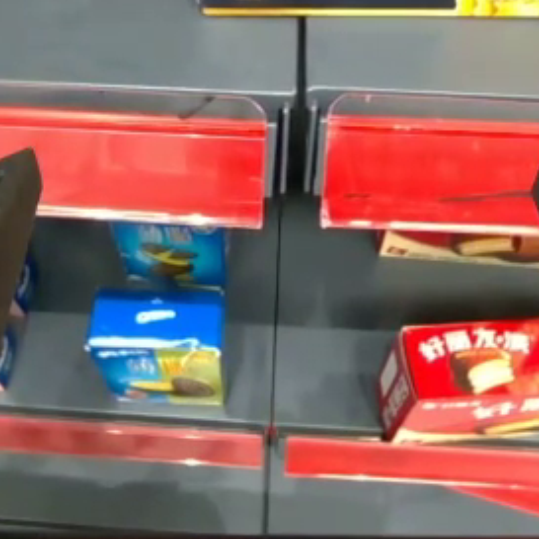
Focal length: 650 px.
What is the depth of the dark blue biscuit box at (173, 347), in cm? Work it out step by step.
Real size: about 9.7 cm
Opposite edges: (87, 347), (220, 347)
Size in pixels = 220 - 87 = 133 px
Depth = focal length * real size / size in pixels = 650 * 9.7 / 133 = 47.4 cm
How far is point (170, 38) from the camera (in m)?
0.23
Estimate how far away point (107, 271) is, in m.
0.62
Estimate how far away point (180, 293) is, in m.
0.49
